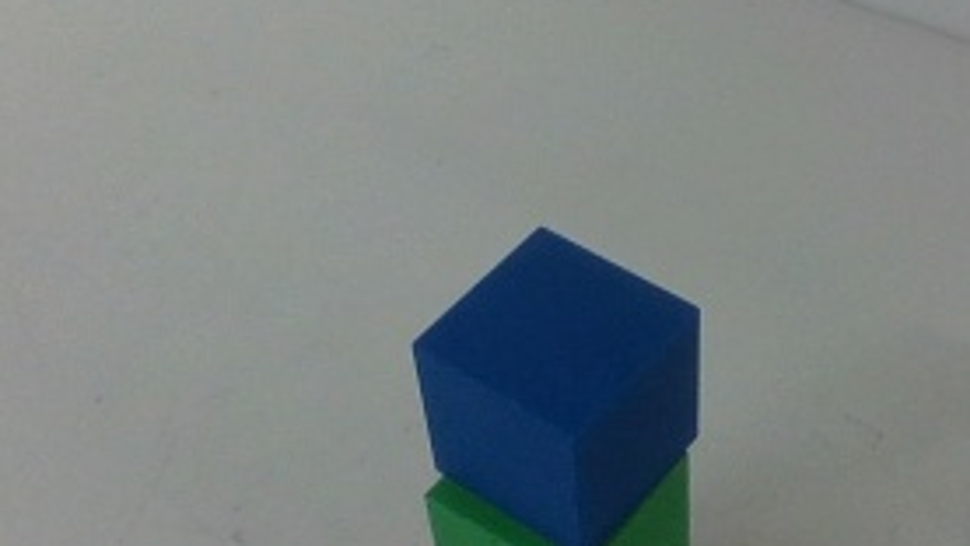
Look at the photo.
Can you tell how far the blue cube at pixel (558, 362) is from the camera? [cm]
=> 36.5 centimeters
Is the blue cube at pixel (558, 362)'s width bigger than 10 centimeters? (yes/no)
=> No
